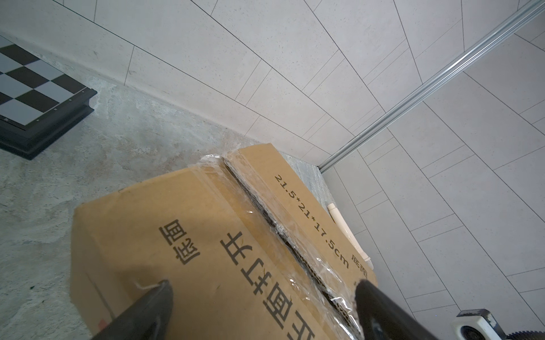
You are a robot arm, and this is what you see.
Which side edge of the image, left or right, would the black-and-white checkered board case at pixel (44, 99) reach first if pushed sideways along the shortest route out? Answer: Left.
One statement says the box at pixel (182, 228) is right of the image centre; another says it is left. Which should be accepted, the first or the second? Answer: The second.
